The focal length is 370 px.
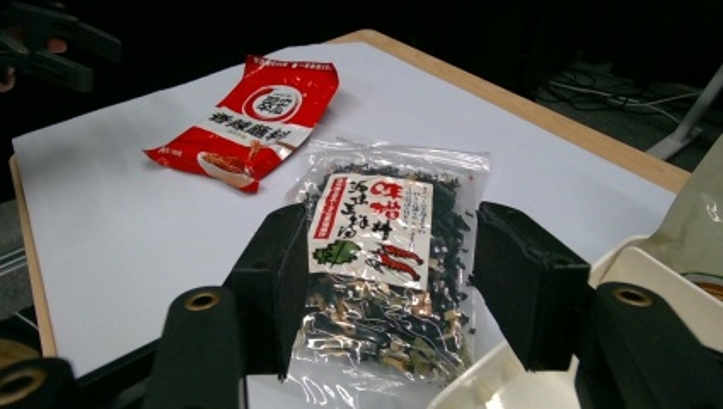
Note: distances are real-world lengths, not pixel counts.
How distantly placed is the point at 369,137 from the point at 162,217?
232 mm

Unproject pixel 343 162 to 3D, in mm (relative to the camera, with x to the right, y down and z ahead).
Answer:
(-18, -43, 381)

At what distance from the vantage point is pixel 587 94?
1743mm

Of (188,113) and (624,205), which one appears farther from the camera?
(188,113)

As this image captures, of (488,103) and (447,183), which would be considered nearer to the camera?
(447,183)

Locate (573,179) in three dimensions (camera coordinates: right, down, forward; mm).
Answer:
(216, -25, 375)

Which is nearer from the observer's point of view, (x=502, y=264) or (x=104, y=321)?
(x=502, y=264)

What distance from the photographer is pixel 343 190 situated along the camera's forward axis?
344 millimetres

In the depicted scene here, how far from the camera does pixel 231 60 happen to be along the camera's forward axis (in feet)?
3.734

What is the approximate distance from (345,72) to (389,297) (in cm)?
39.4

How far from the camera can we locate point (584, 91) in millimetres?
1753

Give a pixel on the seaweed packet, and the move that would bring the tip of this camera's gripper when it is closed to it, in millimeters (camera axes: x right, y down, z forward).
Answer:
(384, 256), offset (9, 33, 172)

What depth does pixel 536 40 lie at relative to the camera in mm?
1481

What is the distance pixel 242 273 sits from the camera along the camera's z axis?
6.8 cm

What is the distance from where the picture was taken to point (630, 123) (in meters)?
1.577

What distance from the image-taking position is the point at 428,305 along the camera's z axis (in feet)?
0.851

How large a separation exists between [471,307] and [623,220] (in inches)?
7.26

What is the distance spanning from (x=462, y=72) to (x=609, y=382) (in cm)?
58.2
